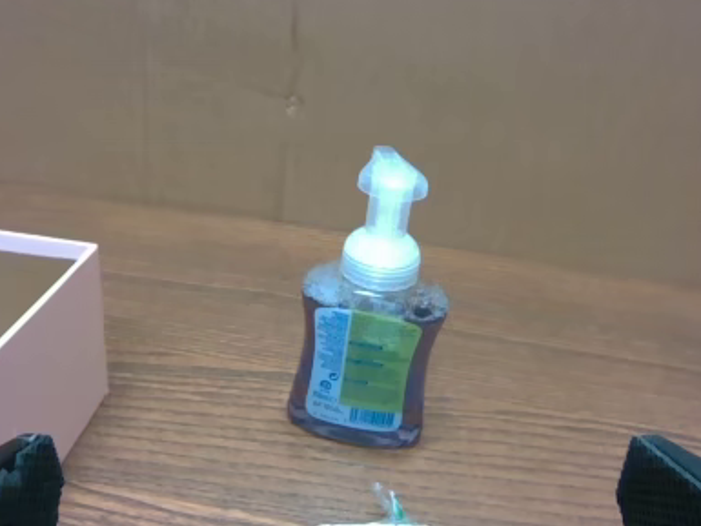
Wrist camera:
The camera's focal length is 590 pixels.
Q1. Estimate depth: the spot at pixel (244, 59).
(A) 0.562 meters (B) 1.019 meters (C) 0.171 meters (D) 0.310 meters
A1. (A)

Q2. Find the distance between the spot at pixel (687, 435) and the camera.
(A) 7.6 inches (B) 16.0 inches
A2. (B)

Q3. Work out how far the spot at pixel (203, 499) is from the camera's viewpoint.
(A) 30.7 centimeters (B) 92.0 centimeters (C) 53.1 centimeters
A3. (A)

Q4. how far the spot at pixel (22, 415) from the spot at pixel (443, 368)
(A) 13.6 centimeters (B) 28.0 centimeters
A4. (B)

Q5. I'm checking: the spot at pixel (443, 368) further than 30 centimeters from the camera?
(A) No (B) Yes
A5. (B)

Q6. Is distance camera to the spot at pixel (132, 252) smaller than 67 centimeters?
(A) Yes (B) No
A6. (A)

